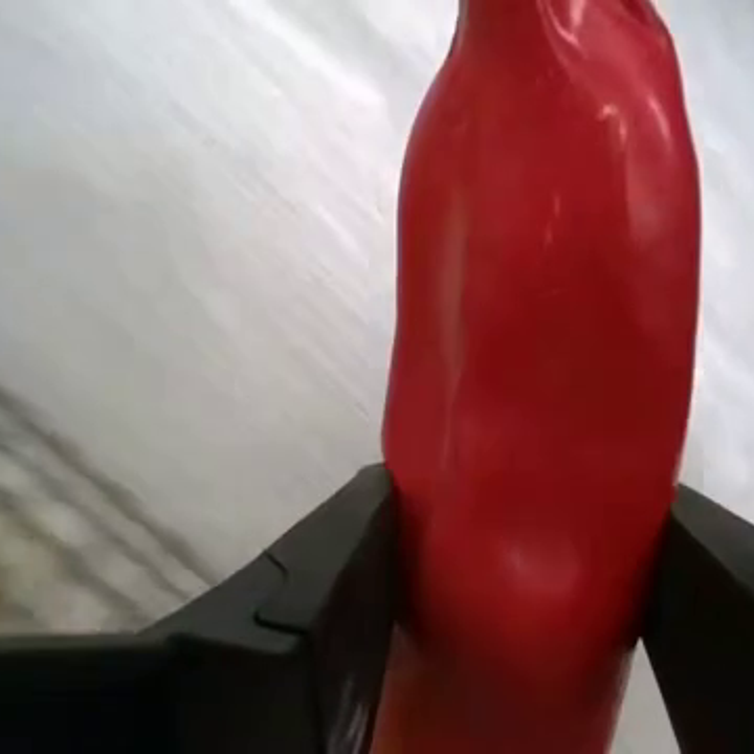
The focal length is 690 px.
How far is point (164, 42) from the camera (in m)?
0.223
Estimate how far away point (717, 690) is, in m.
0.074
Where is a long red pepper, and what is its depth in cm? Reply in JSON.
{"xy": [541, 315], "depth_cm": 7.4}
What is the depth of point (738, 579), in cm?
6.9
